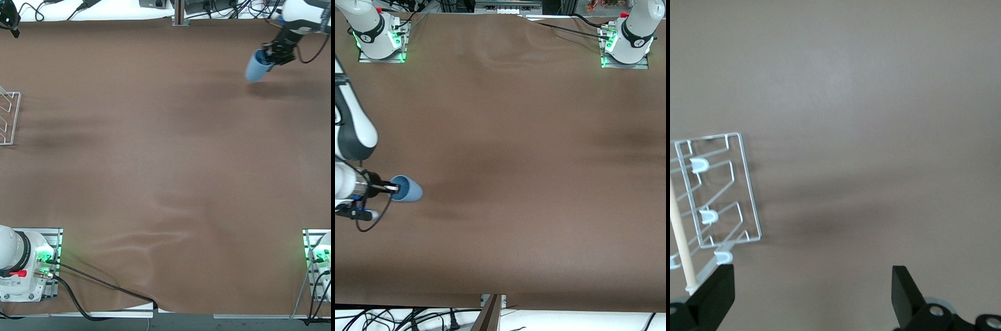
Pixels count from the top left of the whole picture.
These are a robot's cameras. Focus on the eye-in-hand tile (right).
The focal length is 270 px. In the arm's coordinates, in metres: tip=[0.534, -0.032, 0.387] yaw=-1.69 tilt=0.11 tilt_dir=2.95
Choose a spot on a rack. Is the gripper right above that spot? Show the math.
Rack: pixel (719, 196)
Where the gripper would land: (827, 161)
Error right in the picture: about -0.225 m
Error up in the picture: about -0.068 m
Picture right, in the arm's axes = (cos(yaw), sin(yaw)) = (cos(-1.69), sin(-1.69)) = (-0.119, -0.993)
Picture up, in the arm's axes = (-sin(yaw), cos(yaw)) = (0.993, -0.119)
Move = error right * picture right + error up * picture up = -0.225 * (-0.119, -0.993) + (-0.068) * (0.993, -0.119) = (-0.041, 0.232) m
Target = tip + move = (0.534, -0.032) + (-0.041, 0.232) = (0.493, 0.200) m
Length of the move = sqrt((-0.041)^2 + 0.232^2) = 0.236 m
Lined up (within 0.02 m)? 0.236 >= 0.02, so no
